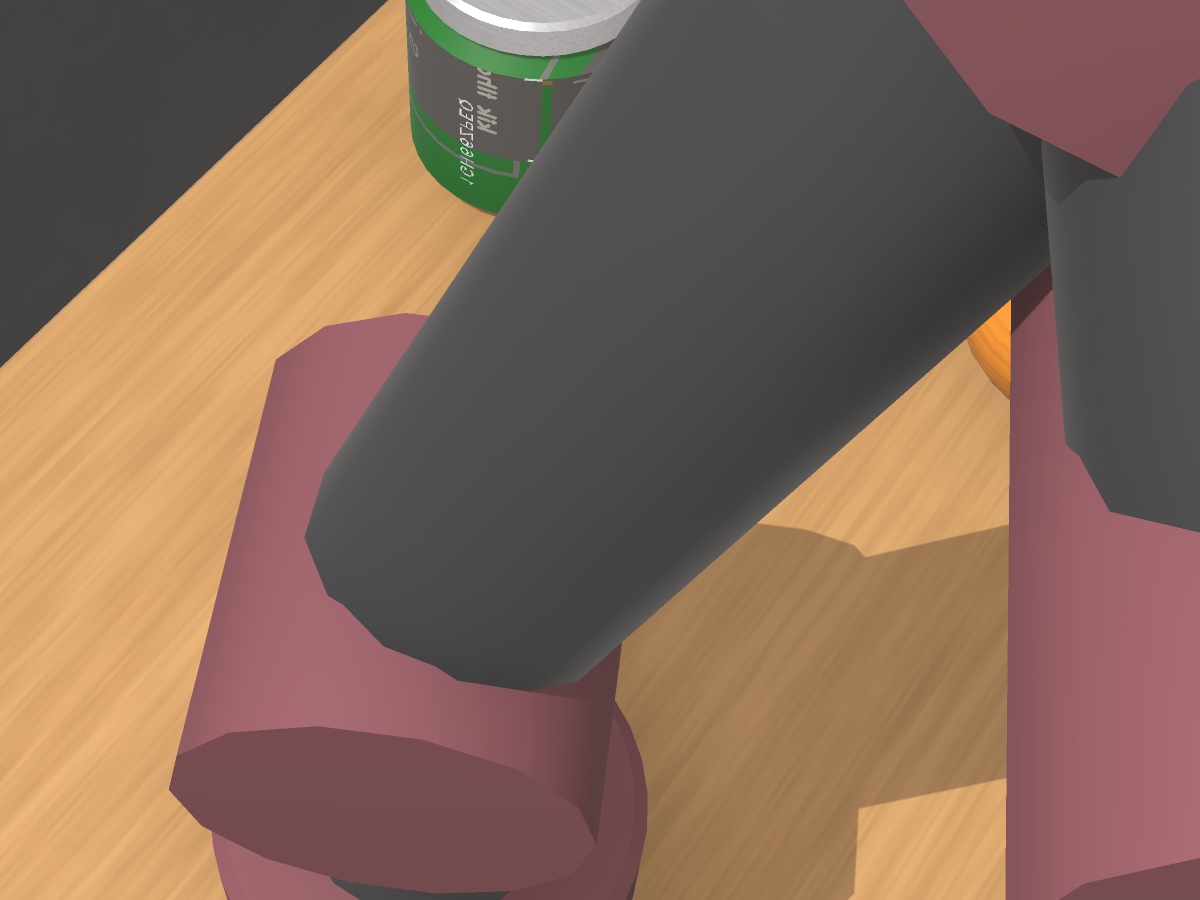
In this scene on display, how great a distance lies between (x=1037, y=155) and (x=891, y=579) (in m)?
0.397

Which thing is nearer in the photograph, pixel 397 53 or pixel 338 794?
pixel 338 794

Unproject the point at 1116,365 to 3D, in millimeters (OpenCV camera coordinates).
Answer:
(62, -10, 235)

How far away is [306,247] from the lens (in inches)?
27.10

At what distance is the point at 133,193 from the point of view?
1.108 meters

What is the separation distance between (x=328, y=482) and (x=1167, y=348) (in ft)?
0.727

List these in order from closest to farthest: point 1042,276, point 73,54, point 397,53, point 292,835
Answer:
point 1042,276, point 292,835, point 397,53, point 73,54

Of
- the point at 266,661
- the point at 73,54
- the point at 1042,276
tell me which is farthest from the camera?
the point at 73,54

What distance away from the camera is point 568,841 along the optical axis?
42.3cm

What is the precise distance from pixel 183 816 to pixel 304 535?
0.196m

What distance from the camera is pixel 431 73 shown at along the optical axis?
0.653 metres

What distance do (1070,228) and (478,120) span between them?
43.7 cm

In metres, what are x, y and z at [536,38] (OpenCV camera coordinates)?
(-0.020, -0.131, 0.621)

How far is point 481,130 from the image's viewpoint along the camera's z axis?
658 millimetres

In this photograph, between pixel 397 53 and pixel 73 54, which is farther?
pixel 73 54

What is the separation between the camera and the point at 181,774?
41.6 centimetres

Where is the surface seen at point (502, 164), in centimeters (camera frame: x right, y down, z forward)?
(-3.3, -9.8, 67.0)

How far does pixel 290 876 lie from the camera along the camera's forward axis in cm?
53.3

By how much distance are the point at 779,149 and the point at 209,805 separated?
0.236 meters

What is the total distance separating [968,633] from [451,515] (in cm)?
30.8

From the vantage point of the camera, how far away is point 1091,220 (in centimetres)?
22.9

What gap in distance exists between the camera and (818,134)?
25.1cm
